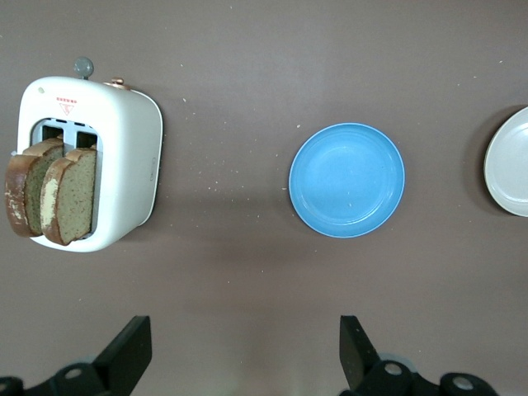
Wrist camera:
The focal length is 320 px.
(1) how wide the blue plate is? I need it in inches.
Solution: 7.7
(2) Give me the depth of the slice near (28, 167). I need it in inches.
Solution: 13.2
